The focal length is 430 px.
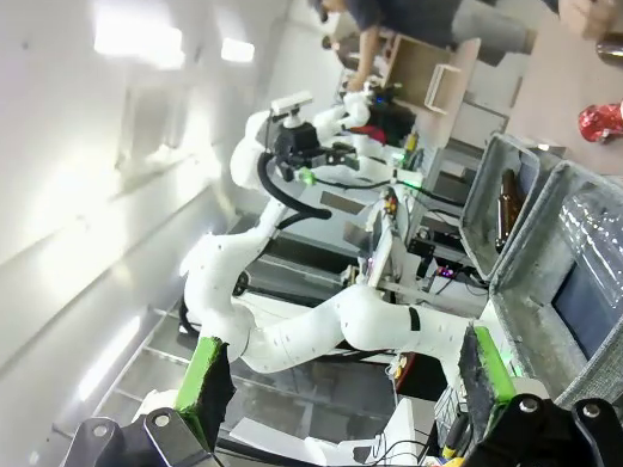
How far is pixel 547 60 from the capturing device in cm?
79.9

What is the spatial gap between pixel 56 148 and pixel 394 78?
1980 mm

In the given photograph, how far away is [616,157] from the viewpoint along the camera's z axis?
1.646 ft

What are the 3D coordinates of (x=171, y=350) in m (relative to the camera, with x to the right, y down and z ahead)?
(-1.201, 0.993, 3.516)

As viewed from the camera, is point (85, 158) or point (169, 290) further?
point (169, 290)

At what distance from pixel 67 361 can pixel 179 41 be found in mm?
2512

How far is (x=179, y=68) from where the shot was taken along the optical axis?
127.98 inches

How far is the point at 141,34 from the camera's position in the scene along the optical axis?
8.641ft

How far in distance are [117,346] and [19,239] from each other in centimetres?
142.5

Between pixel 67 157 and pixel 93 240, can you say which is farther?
pixel 93 240

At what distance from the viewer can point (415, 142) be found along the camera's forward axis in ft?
8.823

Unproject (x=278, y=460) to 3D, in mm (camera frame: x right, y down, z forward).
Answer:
(-59, 376, 658)

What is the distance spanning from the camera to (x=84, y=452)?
83 mm

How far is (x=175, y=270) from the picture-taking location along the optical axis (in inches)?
155.39

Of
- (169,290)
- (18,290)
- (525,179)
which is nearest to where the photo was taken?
(525,179)

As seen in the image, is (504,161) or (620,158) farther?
(504,161)

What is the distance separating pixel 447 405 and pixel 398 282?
1.739m

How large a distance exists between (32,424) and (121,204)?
5.415ft

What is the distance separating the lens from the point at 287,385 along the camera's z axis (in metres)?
3.705

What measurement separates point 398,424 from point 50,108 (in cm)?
227.4

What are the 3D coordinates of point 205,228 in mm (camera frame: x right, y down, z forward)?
(-1102, -51, 4439)

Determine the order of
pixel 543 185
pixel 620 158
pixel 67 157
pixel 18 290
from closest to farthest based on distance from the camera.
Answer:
pixel 620 158 → pixel 543 185 → pixel 18 290 → pixel 67 157

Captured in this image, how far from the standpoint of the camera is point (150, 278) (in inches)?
139.55
